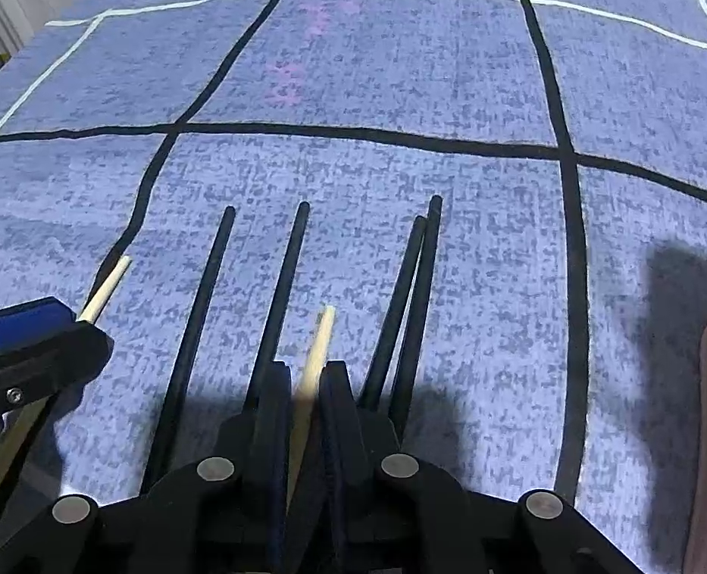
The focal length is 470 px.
depth reading for the surface at (588, 450): 110 millimeters
camera range to the surface at (190, 344): 139 millimeters
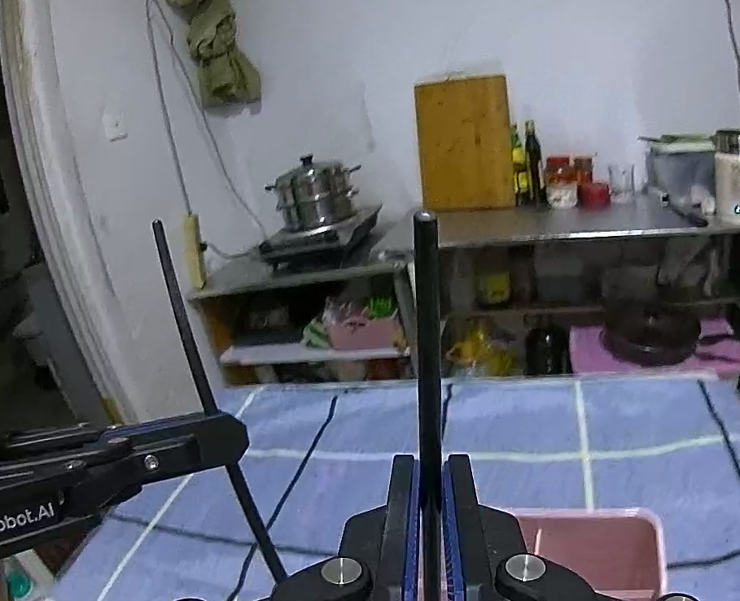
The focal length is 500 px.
depth reading for the surface at (164, 335): 1466 millimeters
camera range to the surface at (477, 315): 1645 millimeters
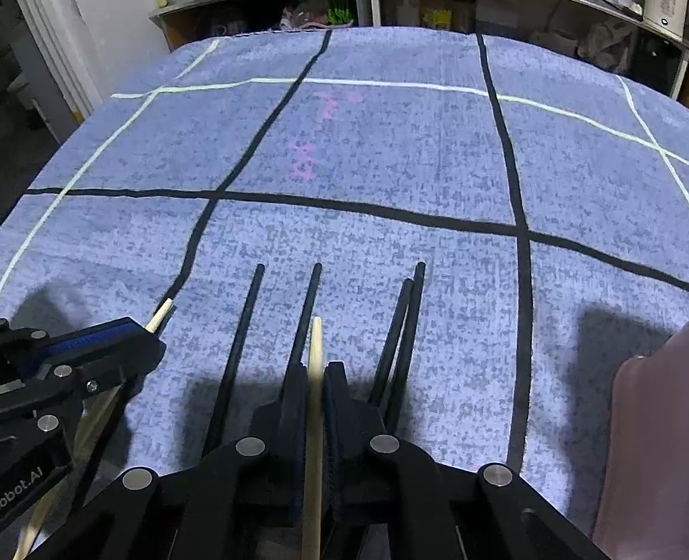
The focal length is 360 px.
depth reading for the surface at (174, 334): 152 millimeters
camera range to the surface at (259, 497): 65 millimeters
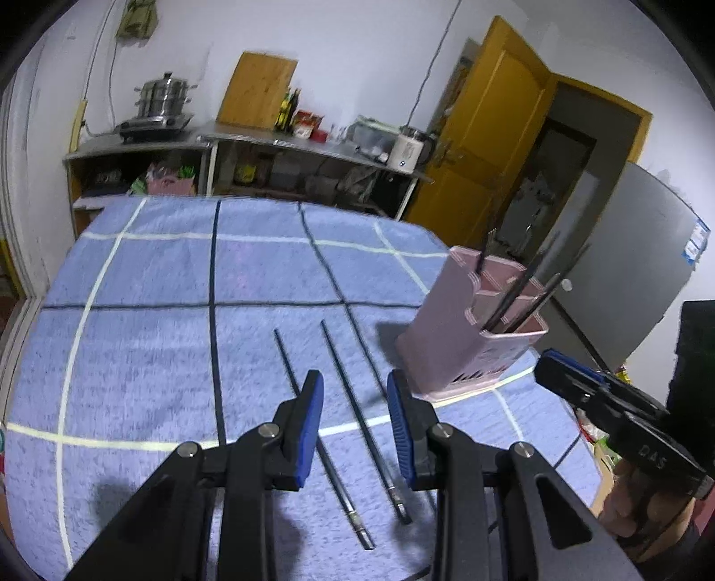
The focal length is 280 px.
depth reading for the surface at (323, 143): 1258 millimeters
camera range to the surface at (353, 151): 1302 millimeters
